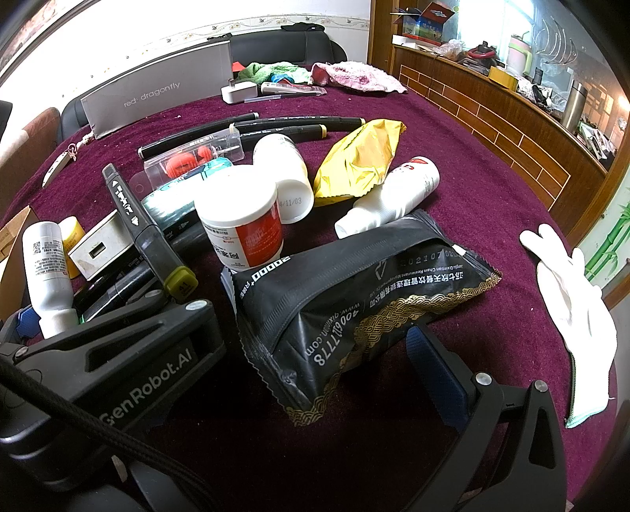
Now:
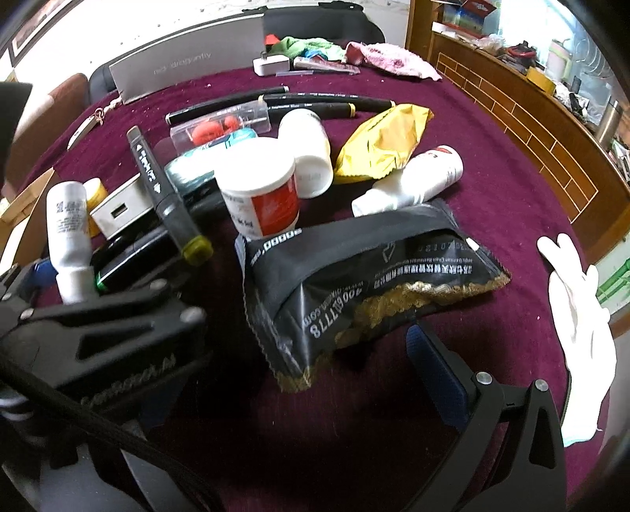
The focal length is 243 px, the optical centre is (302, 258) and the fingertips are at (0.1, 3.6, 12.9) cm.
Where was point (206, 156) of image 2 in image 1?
[182, 188]
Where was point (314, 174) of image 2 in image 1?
[294, 198]
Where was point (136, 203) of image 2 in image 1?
[114, 241]
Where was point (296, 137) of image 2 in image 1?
[273, 162]
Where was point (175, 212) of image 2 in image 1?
[155, 244]
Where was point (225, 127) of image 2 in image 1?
[199, 158]
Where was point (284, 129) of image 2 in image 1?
[259, 156]
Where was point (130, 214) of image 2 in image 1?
[109, 253]
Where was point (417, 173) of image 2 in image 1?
[397, 186]
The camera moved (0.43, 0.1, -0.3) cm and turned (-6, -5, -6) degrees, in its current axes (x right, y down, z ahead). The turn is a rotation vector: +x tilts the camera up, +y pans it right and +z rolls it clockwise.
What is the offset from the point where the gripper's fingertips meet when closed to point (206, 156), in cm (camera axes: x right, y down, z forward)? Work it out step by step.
In image 1: (182, 188)
Lens distortion: too large to triangulate
Estimated depth ≈ 13.8 cm
Right of the camera ≈ -6.2 cm
Down from the camera ≈ -6.6 cm
From the fingertips = (right, down, depth) − fingertips = (-6.2, -6.6, 13.8) − (0.1, 3.6, 12.9) = (-6.3, -10.2, 0.9) cm
Would closing now pinch that exact spot? no
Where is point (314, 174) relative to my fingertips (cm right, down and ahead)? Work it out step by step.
In image 1: (294, 198)
Lens distortion: small
Corrected for the turn = (294, 198) rotated by (6, 5, 6) degrees = (323, 171)
Shift in x = 323 − 314 = 9 px, too small to triangulate
Estimated depth ≈ 12.3 cm
Right of the camera = (x − centre x) × depth / focal length = (314 − 302) × 12.3 / 243 = 0.6 cm
Down from the camera = (y − centre y) × depth / focal length = (174 − 258) × 12.3 / 243 = -4.3 cm
From the fingertips = (right, down, depth) − fingertips = (0.6, -4.3, 12.3) − (0.1, 3.6, 12.9) = (0.5, -7.9, -0.6) cm
Would closing now pinch that exact spot? no
